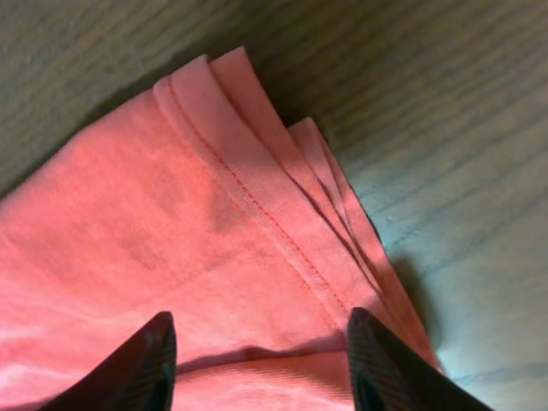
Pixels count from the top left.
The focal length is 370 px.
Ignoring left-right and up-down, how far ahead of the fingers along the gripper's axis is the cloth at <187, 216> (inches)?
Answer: Close to 1.4 in.
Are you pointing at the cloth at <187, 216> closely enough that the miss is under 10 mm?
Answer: No.
